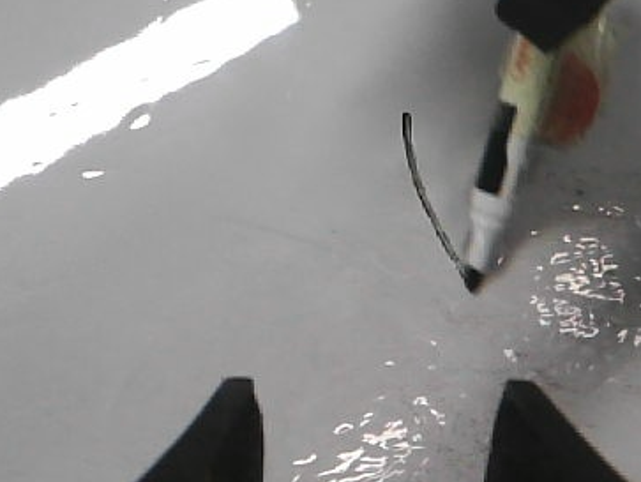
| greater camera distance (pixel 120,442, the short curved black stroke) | short curved black stroke |
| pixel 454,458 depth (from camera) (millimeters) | 252 |
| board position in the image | 76,338 |
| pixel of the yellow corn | Not in frame. |
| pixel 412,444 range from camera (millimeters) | 251 |
